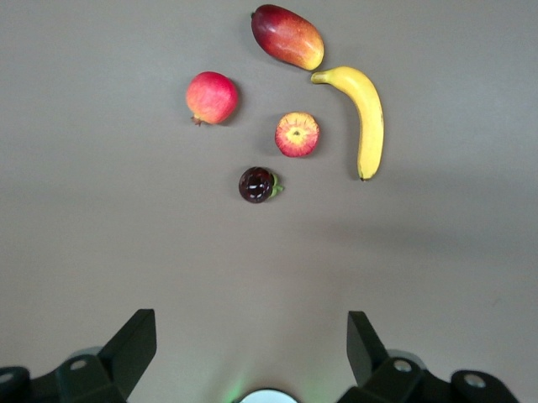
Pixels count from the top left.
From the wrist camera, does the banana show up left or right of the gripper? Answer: right
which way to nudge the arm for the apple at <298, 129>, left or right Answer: right
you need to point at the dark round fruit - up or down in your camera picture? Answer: up
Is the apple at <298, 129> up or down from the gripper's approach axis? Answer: up
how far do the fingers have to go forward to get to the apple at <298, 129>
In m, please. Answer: 0.341
